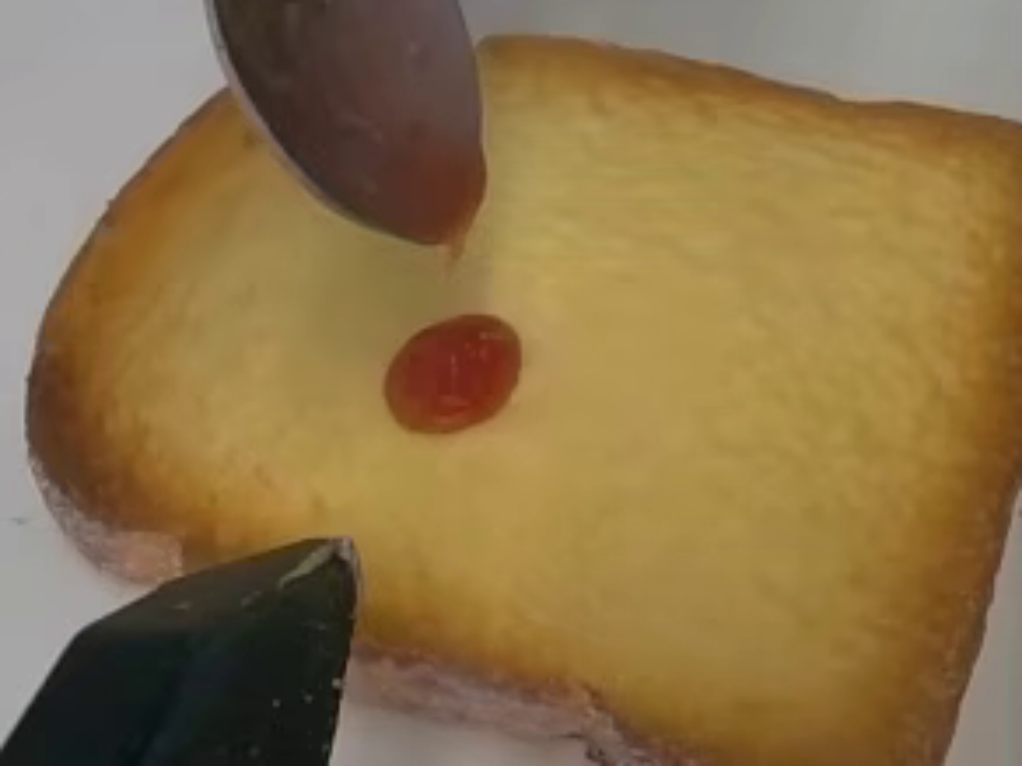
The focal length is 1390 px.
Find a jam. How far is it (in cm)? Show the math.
Pixel: (456, 369)
Edges: (386, 374), (519, 374)
Apparent size = 519 − 386 = 133 px
True size ≈ 1.7 cm
Distance = focal length × true size / apparent size = 1390 × 1.7 / 133 = 17.8 cm
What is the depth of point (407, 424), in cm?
17.0
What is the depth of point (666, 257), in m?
0.18
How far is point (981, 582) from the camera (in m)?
0.16
